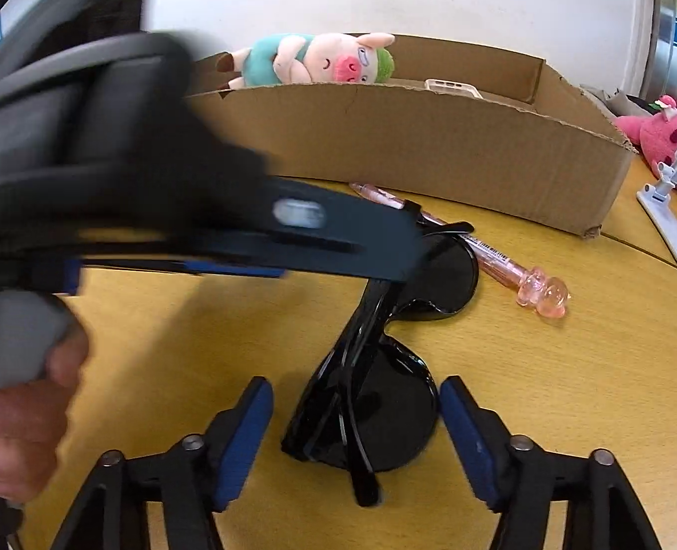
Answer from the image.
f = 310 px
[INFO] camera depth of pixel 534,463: 2.2 inches
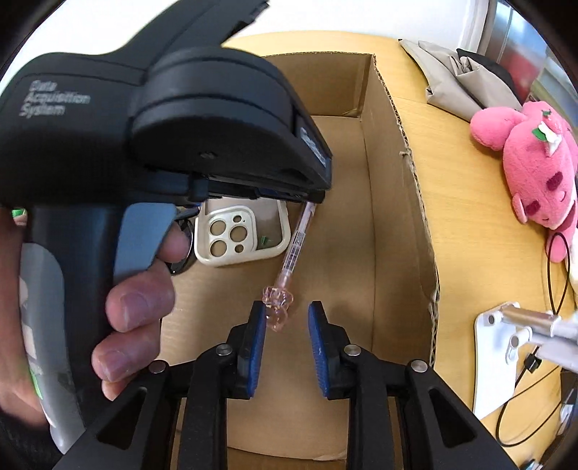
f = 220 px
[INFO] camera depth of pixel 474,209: 6.7 inches
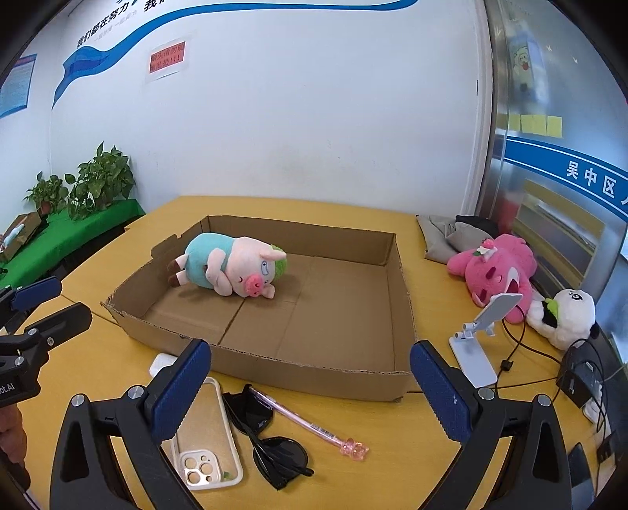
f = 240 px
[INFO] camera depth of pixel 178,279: 15.7 inches
